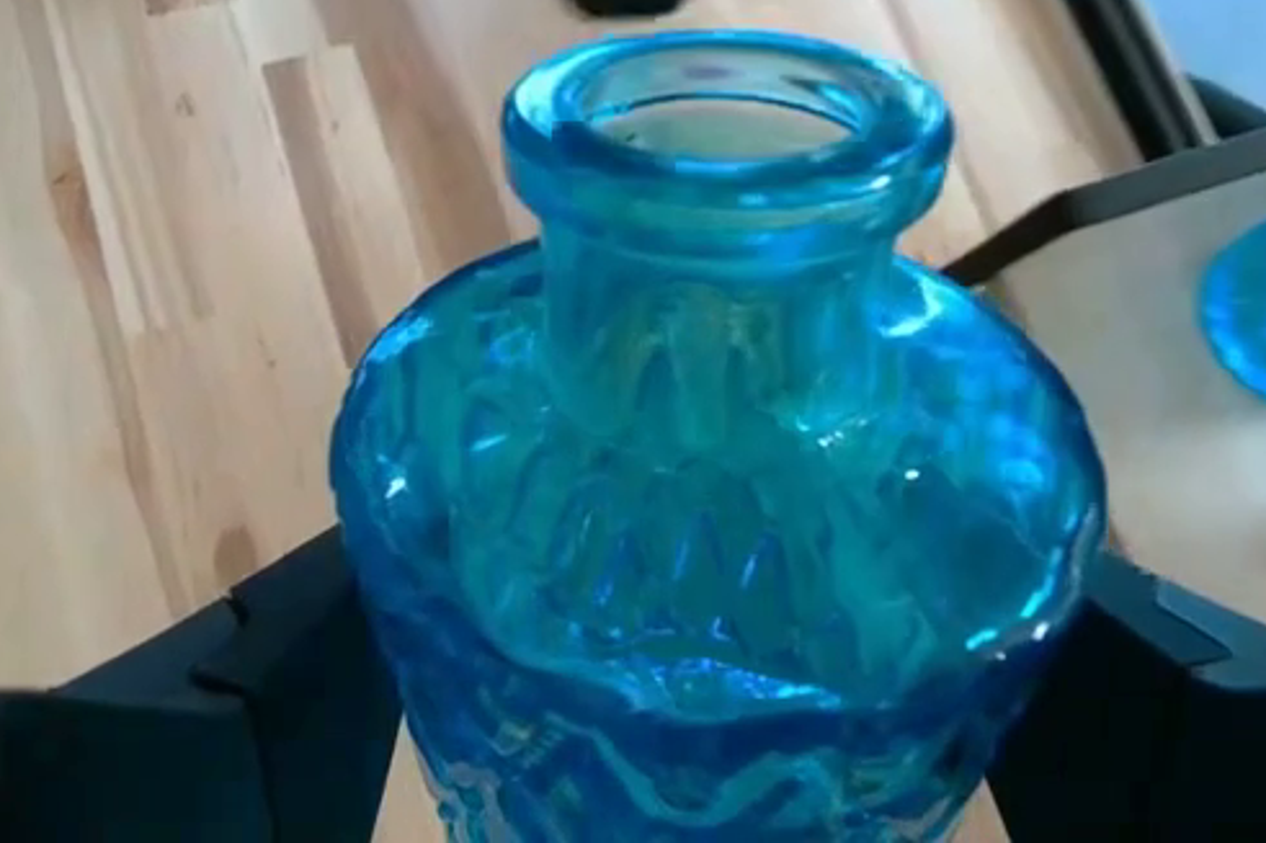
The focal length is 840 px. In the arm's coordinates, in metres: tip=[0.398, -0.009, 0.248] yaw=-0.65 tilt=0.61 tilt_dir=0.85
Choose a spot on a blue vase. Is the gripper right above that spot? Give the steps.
Blue vase: pixel (718, 534)
Spot straight below the gripper: (670, 519)
Gap right in the image ~ -0.003 m
Gap up in the image ~ -0.005 m
Image right, in the arm's axes = (cos(yaw), sin(yaw)) = (cos(-0.65), sin(-0.65)) = (0.796, -0.605)
Image up, in the arm's axes = (-sin(yaw), cos(yaw)) = (0.605, 0.796)
Move = gap right * image right + gap up * image up = -0.003 * (0.796, -0.605) + (-0.005) * (0.605, 0.796) = (-0.005, -0.002) m
New position = tip + move = (0.398, -0.009) + (-0.005, -0.002) = (0.393, -0.011) m
Distance to move = sqrt((-0.005)**2 + (-0.002)**2) = 0.005 m
Lined up (within 0.02 m)? 0.005 < 0.02, so yes
